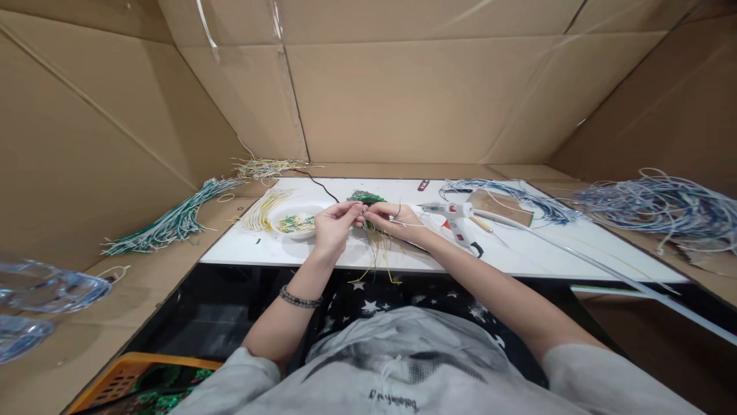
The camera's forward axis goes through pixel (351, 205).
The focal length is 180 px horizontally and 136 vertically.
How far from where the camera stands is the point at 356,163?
76.9 cm

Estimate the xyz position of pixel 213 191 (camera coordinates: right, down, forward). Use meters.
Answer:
(-0.405, -0.056, 0.532)

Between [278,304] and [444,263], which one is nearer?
[278,304]

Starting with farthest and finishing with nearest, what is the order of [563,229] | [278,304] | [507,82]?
[507,82]
[563,229]
[278,304]

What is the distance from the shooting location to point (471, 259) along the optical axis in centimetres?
27.4

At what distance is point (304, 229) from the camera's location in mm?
368

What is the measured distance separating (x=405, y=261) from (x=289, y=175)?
539 mm

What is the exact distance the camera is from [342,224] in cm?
29.4

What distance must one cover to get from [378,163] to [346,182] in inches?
9.29

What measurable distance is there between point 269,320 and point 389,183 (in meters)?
0.53

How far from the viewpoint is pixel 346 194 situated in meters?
0.53

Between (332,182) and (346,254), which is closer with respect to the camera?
(346,254)

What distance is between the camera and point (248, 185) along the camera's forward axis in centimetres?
57.6

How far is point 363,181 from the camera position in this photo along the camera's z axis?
0.61 m

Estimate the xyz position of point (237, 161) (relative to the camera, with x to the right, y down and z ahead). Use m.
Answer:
(-0.423, -0.218, 0.669)

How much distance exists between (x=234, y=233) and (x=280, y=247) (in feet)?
0.39

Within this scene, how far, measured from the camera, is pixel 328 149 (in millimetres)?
733

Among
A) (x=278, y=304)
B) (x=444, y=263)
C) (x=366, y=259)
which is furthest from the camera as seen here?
(x=366, y=259)

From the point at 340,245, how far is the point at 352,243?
0.265 feet

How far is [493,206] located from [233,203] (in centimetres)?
67.5

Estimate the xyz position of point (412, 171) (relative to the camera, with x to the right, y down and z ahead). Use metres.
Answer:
(0.231, -0.171, 0.688)

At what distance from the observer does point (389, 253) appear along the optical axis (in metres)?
0.34

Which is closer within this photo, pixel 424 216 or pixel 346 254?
pixel 346 254
